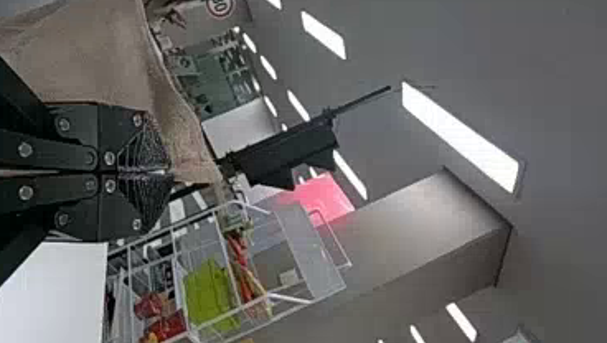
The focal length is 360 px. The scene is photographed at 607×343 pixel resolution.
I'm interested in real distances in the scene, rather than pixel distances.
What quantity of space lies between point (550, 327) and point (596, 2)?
215.7 centimetres

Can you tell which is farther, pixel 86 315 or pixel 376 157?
pixel 376 157

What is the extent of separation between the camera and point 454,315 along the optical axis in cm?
410.1

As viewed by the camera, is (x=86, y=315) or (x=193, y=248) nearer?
(x=86, y=315)

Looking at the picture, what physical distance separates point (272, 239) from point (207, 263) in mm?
892

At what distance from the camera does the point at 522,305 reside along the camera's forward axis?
9.044 ft

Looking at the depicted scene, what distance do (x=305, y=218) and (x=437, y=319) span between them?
3.528m

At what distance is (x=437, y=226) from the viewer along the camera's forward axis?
259.8cm

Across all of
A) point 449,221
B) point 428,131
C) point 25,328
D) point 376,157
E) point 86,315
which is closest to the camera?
point 25,328

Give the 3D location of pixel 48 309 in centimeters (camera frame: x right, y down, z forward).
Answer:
(-46.5, 25.1, 63.4)

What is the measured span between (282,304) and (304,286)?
0.672ft

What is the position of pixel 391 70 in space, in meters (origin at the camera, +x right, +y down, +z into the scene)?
(0.799, -0.923, 3.269)

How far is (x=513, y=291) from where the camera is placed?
109.94 inches

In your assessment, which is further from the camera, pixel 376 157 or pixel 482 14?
pixel 376 157

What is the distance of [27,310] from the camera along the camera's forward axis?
0.587 metres

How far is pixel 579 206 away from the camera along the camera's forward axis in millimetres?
1889

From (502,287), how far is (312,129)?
6.584 feet

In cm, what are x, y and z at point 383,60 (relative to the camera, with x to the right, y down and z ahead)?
(74.5, -104.2, 336.1)

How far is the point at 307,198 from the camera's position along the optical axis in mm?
3101

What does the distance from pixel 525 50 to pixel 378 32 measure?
5.317 feet

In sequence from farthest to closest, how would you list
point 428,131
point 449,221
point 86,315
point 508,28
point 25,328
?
point 428,131 → point 449,221 → point 508,28 → point 86,315 → point 25,328

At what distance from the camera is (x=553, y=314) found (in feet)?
8.019

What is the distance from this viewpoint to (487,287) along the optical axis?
315.4cm
